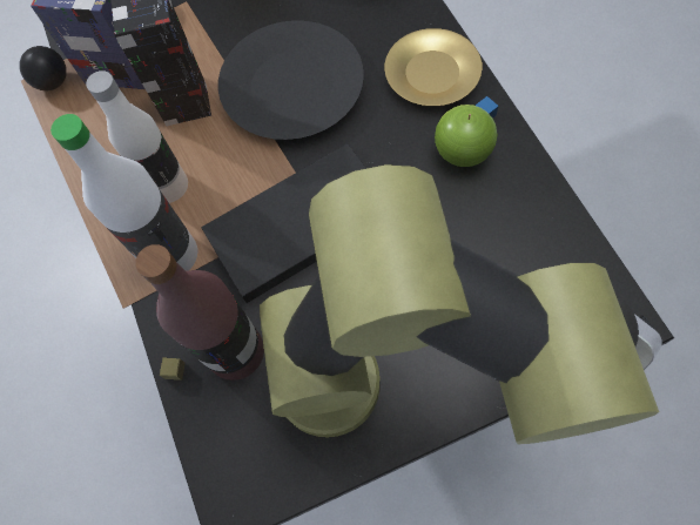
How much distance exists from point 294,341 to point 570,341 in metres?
0.244

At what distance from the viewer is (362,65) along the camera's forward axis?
940 millimetres

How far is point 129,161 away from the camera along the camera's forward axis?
675mm

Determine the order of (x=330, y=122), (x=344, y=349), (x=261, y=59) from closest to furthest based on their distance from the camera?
(x=344, y=349), (x=330, y=122), (x=261, y=59)

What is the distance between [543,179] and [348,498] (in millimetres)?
864

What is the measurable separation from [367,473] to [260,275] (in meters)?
0.281

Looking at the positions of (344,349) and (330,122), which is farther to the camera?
(330,122)

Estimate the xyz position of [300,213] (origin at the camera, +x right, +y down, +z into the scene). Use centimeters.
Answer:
(-6.8, -6.7, 83.9)

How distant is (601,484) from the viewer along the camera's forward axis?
1.358 m

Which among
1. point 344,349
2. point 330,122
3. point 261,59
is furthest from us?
point 261,59

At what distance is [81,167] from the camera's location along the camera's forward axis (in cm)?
62.1

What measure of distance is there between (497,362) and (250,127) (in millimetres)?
603

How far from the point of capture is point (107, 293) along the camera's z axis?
160.8cm

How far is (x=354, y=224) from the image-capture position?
418 mm

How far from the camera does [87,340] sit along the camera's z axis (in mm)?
1561

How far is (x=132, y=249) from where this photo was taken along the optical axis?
2.475 ft

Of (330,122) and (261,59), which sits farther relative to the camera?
(261,59)

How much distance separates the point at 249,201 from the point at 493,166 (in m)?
0.348

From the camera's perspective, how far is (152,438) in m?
1.455

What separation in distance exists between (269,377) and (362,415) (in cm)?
16.8

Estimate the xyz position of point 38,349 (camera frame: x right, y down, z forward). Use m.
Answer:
(-0.791, 0.220, 1.559)

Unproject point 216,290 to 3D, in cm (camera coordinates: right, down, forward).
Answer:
(-13.2, 2.8, 61.3)
